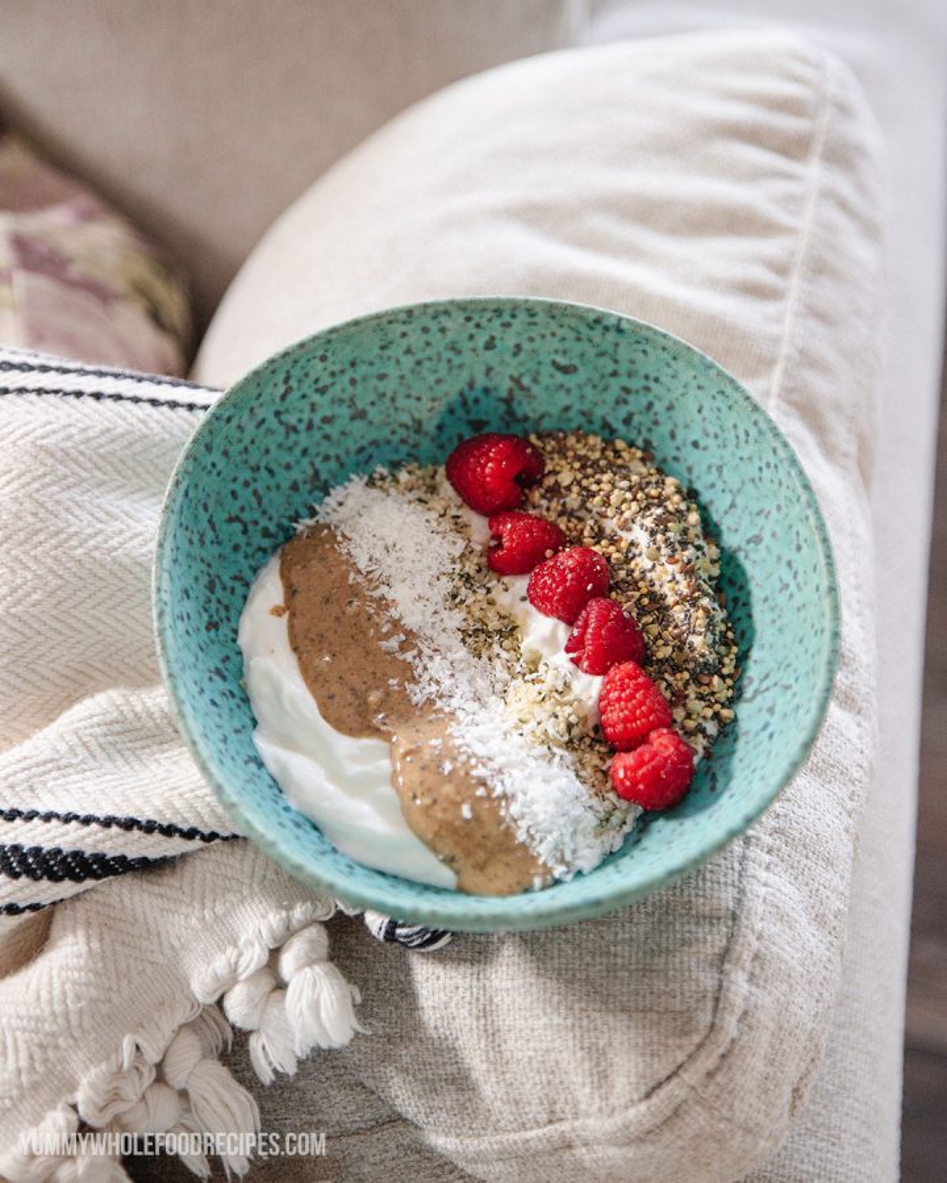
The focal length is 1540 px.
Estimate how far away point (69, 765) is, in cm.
38.4
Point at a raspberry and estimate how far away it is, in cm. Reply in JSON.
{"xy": [493, 471], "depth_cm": 40.2}
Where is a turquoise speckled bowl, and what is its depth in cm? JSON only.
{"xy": [424, 419], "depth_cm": 42.5}
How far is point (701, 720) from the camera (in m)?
0.371
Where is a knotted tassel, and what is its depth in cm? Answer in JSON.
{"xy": [316, 993], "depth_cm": 37.0}
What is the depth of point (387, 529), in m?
0.405
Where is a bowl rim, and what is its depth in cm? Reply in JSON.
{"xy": [451, 901], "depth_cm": 34.9}
